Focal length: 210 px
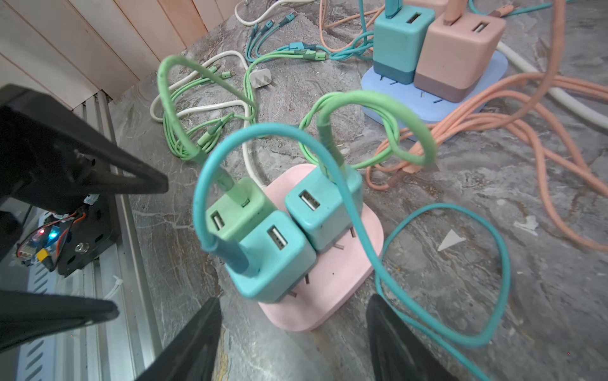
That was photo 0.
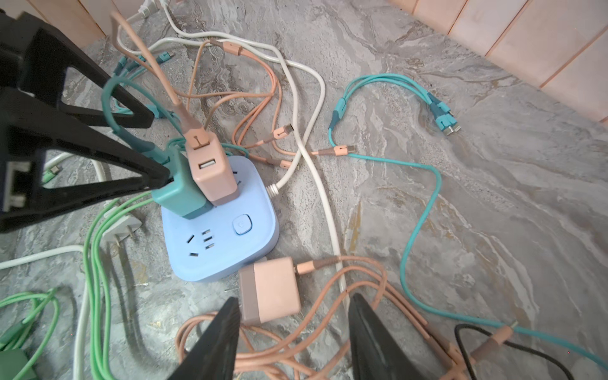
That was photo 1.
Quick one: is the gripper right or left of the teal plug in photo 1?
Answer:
right
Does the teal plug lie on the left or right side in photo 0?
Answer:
right
